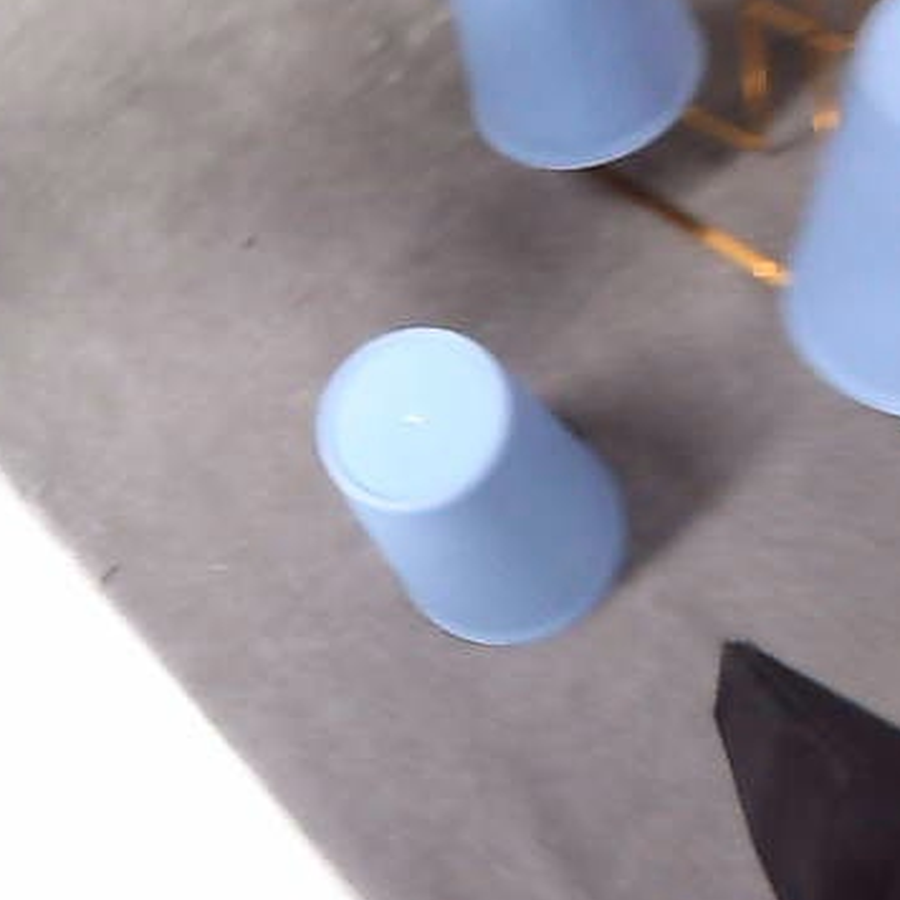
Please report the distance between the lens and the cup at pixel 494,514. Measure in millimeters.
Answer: 320
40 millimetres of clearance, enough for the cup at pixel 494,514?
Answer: no
